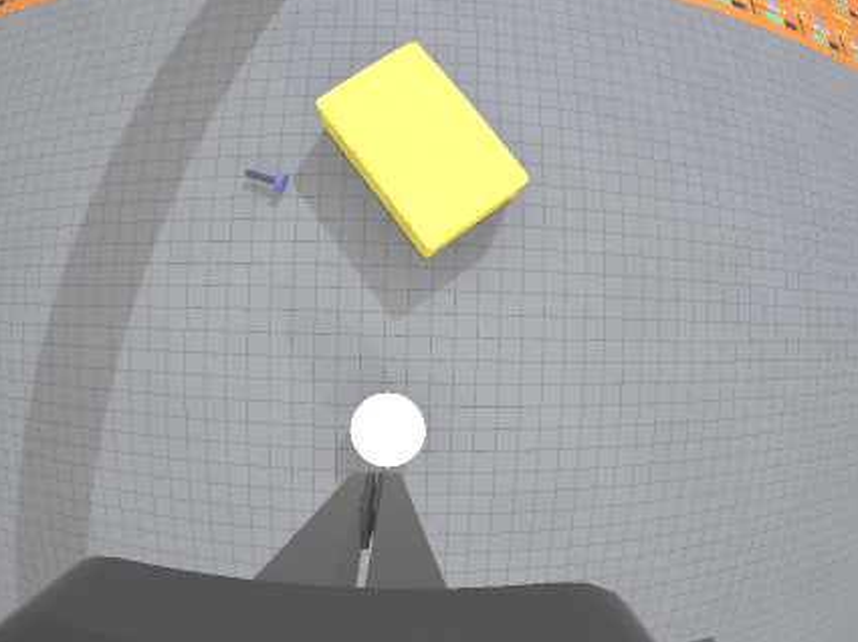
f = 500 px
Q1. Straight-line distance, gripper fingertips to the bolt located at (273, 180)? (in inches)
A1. Something like 7.6 in.

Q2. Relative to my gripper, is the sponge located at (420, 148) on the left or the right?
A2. Right for the sponge located at (420, 148).

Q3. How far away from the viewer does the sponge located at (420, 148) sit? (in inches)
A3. It's about 9.6 in away.

